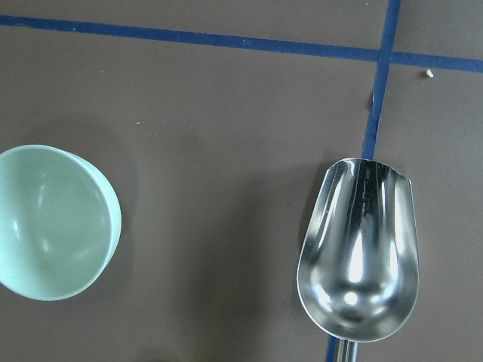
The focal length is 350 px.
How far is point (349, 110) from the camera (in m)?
0.31
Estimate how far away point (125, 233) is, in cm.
35.1
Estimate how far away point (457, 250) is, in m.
0.31
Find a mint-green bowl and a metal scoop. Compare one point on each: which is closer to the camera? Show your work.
Mint-green bowl: at (53, 222), depth ~ 34.7 cm
Metal scoop: at (356, 253), depth ~ 29.6 cm
Compare the depths: 29.6 < 34.7
Closer to the camera: metal scoop
